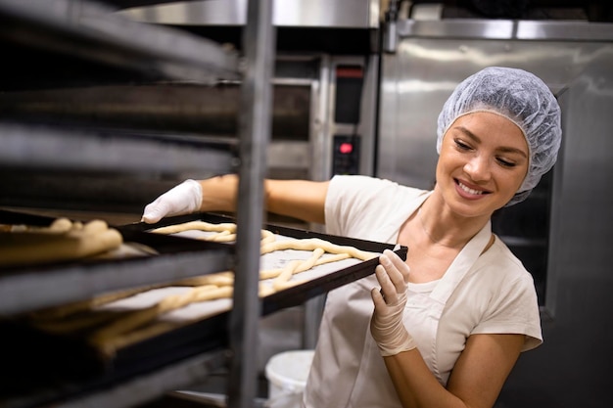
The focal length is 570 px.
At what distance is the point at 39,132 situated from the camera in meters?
0.48

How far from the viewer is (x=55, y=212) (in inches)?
105

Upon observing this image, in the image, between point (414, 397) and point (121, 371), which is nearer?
point (121, 371)

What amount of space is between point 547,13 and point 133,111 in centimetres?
197

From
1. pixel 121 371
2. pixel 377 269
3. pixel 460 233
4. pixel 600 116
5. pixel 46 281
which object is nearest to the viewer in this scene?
pixel 46 281

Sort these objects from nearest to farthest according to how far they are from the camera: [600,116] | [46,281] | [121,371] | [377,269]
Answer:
[46,281]
[121,371]
[377,269]
[600,116]

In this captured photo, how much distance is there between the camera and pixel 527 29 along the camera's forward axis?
2.39 m

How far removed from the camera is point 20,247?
0.62 m

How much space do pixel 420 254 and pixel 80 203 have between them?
1.76 meters

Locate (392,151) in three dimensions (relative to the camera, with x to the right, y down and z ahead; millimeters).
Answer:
(372, -230, 2475)

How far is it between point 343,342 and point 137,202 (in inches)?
57.3

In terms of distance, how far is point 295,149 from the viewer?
2541 mm

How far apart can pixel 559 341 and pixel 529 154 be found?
1285 millimetres

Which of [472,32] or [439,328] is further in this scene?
[472,32]

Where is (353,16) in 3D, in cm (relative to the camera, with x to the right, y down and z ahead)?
(19, -74, 224)

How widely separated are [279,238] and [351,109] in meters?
1.24

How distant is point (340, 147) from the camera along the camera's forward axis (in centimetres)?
249

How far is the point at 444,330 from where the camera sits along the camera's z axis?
1.42 metres

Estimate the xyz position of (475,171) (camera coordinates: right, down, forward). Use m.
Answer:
(0.41, -0.08, 1.37)

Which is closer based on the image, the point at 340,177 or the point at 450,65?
the point at 340,177

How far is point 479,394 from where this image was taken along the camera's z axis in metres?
1.35

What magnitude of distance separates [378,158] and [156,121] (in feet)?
3.45

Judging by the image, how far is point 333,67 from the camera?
2.50 meters
